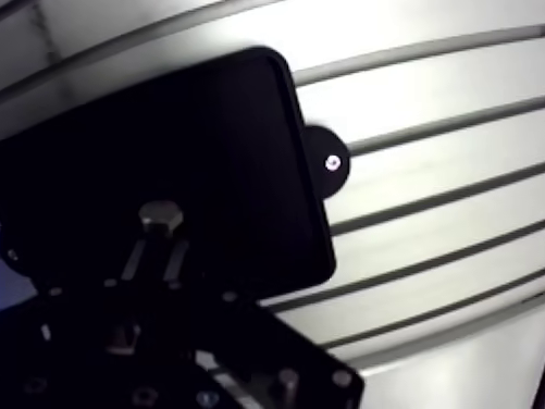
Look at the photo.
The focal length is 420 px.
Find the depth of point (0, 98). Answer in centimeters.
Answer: about 21.7 centimeters
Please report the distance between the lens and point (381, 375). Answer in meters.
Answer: about 0.319 meters
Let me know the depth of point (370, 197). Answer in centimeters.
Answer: about 26.2 centimeters
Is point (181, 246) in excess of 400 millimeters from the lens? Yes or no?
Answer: no
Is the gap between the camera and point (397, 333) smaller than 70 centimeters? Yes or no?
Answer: yes
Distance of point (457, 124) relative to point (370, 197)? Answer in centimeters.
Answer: about 7.7 centimeters
